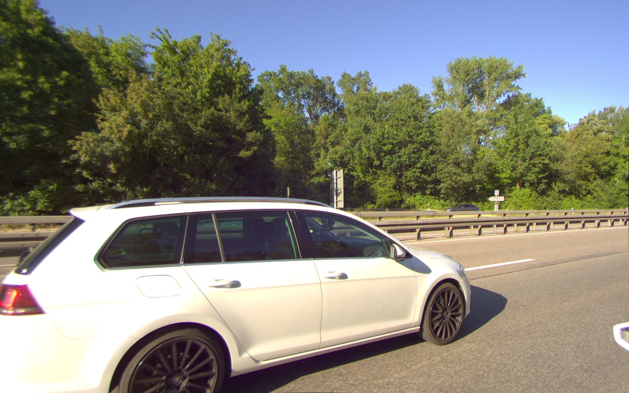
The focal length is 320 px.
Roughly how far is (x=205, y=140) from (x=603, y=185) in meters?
70.7

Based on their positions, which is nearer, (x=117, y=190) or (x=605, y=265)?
(x=605, y=265)

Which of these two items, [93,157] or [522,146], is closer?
[93,157]

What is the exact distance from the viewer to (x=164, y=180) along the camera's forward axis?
22831 mm

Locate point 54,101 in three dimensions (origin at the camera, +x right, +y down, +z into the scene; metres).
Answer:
(-15.28, -5.43, 18.76)

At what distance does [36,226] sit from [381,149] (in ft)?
173

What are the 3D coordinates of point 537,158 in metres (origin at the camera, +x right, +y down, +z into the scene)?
(33.80, -5.98, 49.54)

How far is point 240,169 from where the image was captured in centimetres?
2630

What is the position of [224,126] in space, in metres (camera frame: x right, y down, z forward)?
(-6.78, -5.09, 23.65)

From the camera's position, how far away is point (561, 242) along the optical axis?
36.0ft

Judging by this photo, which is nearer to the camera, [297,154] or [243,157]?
[243,157]

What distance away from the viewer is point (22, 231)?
1852 millimetres

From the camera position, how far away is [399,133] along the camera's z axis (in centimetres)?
4746

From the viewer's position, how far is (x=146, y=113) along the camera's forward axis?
66.8ft

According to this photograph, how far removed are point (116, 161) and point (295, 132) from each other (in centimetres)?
4814

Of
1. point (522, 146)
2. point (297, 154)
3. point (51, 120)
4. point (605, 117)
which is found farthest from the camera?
point (605, 117)

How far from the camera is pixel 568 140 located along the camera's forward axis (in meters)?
61.2

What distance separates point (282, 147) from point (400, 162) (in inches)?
774

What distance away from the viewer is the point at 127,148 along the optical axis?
1938 cm

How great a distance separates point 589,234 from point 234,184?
2114cm

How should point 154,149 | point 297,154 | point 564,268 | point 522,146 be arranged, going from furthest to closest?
point 297,154
point 522,146
point 154,149
point 564,268

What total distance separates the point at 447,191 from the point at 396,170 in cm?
936

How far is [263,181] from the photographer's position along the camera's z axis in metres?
27.0
